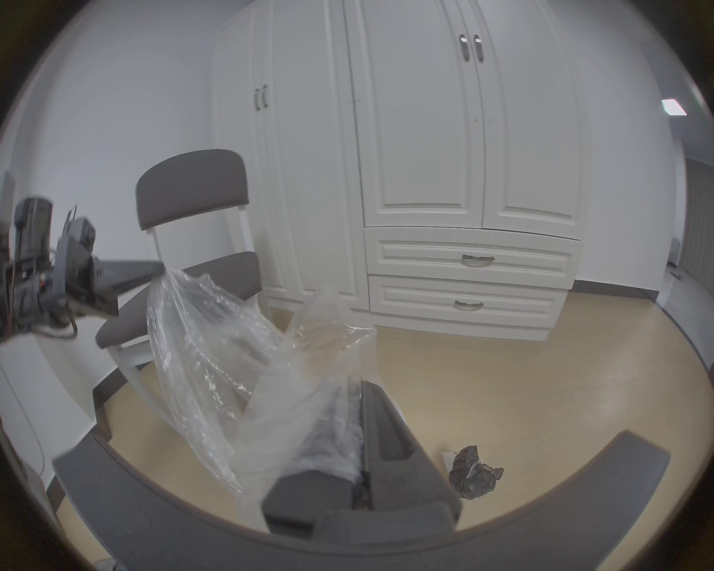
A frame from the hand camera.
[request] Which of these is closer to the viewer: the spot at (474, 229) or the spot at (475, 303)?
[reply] spot at (474, 229)
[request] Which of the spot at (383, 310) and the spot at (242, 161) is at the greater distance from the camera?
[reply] spot at (383, 310)
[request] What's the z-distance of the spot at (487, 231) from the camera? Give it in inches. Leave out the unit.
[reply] 20.8
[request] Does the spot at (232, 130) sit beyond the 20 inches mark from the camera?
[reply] yes
